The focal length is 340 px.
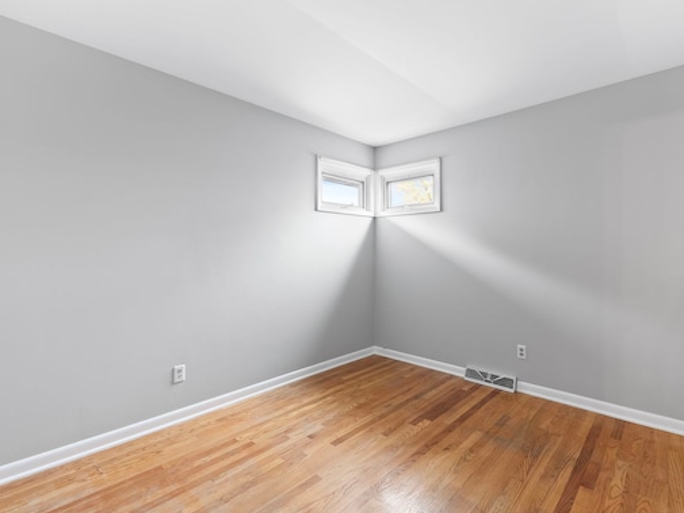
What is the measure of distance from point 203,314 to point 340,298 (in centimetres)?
143

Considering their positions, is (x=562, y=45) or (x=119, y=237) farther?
(x=119, y=237)

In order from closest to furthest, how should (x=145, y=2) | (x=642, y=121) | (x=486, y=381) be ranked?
(x=145, y=2)
(x=642, y=121)
(x=486, y=381)

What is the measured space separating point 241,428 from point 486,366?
211 cm

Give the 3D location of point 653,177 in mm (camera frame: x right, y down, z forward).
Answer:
(2160, -544, 2166)

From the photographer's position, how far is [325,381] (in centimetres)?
327

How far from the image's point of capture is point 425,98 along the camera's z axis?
108 inches

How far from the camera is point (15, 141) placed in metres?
2.04

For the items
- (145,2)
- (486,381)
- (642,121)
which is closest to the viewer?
(145,2)

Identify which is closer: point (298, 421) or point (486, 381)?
point (298, 421)

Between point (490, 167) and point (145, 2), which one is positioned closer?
point (145, 2)

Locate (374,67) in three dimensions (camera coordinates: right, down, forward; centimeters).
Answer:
(24, -130, 233)

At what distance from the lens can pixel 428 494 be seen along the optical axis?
171cm

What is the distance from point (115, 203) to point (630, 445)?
3571 mm

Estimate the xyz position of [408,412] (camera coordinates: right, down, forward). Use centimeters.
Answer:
(52, 117, 259)

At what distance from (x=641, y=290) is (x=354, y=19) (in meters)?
2.57

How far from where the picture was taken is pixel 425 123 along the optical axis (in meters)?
3.29

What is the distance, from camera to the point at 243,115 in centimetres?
292

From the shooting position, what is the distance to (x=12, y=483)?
79.0 inches

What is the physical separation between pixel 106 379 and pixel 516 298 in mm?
3063

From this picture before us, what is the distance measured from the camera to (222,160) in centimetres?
281

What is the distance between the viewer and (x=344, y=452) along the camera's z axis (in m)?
2.11

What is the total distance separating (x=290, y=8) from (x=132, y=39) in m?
1.04
